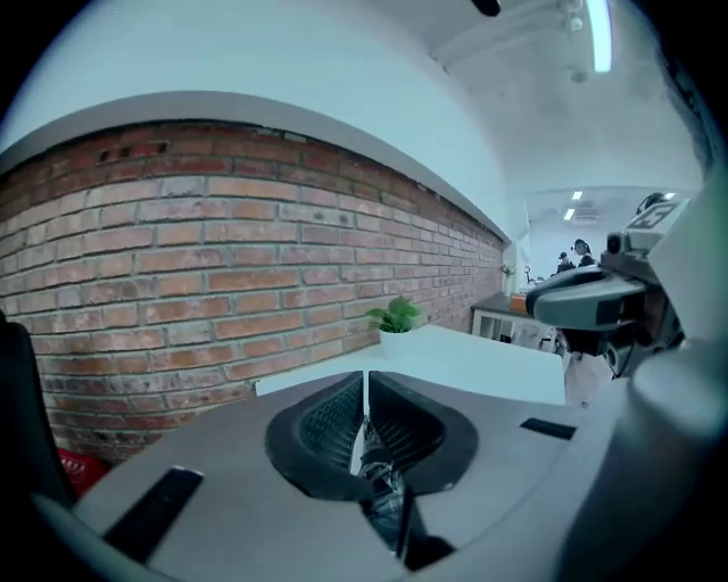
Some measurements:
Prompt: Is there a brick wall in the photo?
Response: Yes, there is.

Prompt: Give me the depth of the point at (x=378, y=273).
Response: 0.650 m

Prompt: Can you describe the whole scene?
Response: The view is a round, fisheye image of a bright indoor room with a red brick wall along the left. A small green plant in a white pot stands on a white tabletop beyond the dark gripper in the foreground. On the right there is some grey and black equipment, with another table and some dark figures farther back.

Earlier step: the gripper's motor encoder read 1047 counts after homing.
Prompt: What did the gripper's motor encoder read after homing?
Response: It read 1047 counts.

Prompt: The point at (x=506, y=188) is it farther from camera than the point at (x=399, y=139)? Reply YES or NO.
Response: YES

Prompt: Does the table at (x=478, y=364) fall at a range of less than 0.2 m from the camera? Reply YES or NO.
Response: NO

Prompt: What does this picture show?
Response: A wide-angle view past a dark gripper shows a potted green plant on a white table beside a brick wall.

